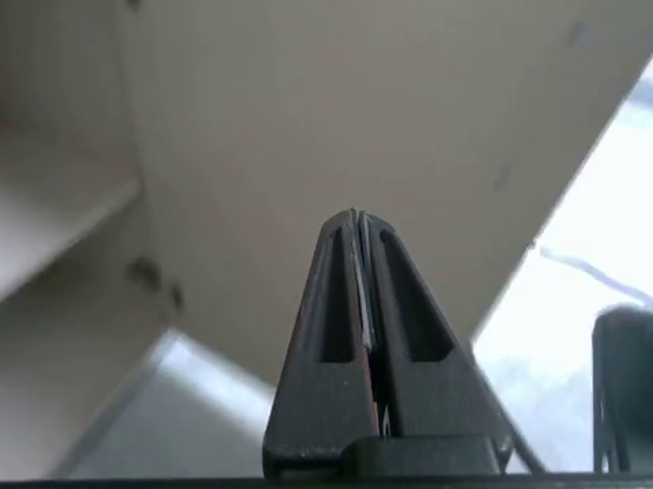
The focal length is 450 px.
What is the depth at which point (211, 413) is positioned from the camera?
727mm

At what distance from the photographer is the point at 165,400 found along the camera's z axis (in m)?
0.722

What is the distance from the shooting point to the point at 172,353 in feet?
2.530

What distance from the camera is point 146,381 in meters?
0.728

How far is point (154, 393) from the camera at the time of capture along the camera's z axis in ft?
2.374
